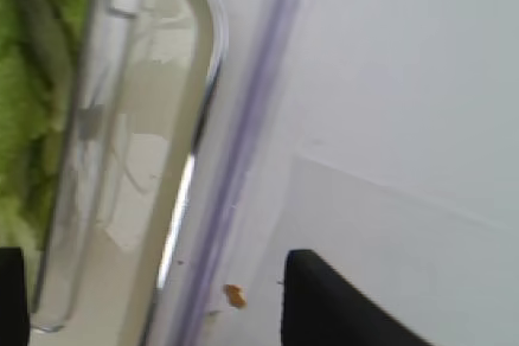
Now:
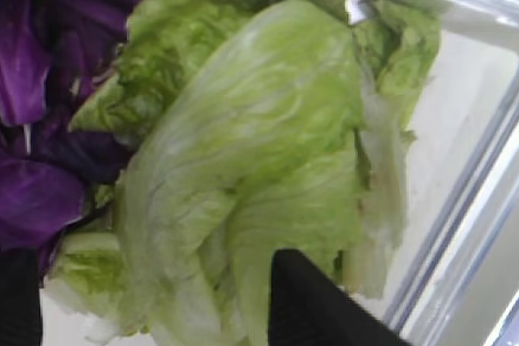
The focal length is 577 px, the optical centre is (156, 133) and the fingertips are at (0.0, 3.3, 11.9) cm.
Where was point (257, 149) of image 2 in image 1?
out of view
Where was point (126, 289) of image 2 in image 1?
out of view
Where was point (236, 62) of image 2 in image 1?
out of view
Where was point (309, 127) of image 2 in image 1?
out of view
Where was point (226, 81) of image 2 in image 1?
out of view
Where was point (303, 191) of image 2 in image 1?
out of view
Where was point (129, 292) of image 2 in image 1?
out of view
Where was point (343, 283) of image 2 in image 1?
[43, 167]
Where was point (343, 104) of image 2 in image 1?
[0, 24]
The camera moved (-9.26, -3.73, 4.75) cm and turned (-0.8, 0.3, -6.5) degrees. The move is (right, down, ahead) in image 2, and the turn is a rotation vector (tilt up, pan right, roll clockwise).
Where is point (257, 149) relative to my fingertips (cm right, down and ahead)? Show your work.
Same point in image 1: out of view, so can't triangulate
Depth by eye ~ 14.1 cm
Right of the camera = (x - centre x) * depth / focal length = (257 - 156) * 14.1 / 577 = 2.5 cm
Down from the camera = (y - centre y) * depth / focal length = (149 - 133) * 14.1 / 577 = 0.4 cm
From the fingertips = (right, down, depth) - fingertips = (2.5, 0.4, 14.1) - (0.0, 3.3, 11.9) = (2.5, -2.9, 2.2) cm
Between the fingers? no
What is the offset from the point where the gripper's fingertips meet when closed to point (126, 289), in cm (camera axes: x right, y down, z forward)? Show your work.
Same point in image 1: out of view, so can't triangulate
Depth by eye ~ 17.1 cm
Right of the camera = (x - centre x) * depth / focal length = (126 - 156) * 17.1 / 577 = -0.9 cm
Down from the camera = (y - centre y) * depth / focal length = (289 - 133) * 17.1 / 577 = 4.6 cm
From the fingertips = (right, down, depth) - fingertips = (-0.9, 4.6, 17.1) - (0.0, 3.3, 11.9) = (-0.9, 1.3, 5.2) cm
Between the fingers? no
